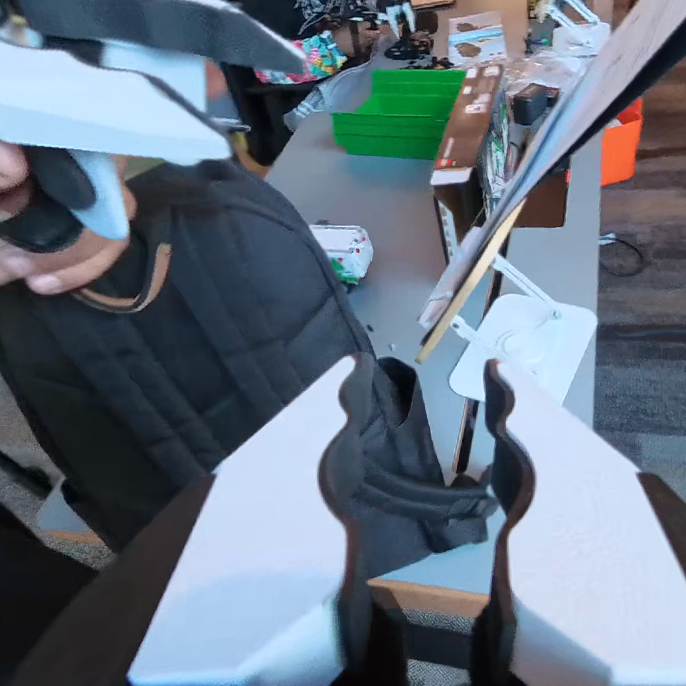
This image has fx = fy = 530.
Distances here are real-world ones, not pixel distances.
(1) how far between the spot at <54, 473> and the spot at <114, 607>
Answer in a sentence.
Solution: Between the spot at <54, 473> and the spot at <114, 607>, the distance is 205.0cm.
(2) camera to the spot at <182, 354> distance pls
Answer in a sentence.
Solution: The photo places the spot at <182, 354> at a depth of 42.1cm.
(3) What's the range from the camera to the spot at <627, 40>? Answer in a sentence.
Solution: The camera's distance to the spot at <627, 40> comes out to 46.8cm.
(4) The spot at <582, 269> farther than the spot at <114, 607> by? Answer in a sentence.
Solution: Compared with the spot at <114, 607>, the spot at <582, 269> is farther from the lens by 80.7cm.
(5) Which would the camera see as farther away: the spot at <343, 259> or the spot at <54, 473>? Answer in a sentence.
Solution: Comparing how far the spot at <343, 259> and the spot at <54, 473> are from the camera, the farther is the spot at <54, 473>.
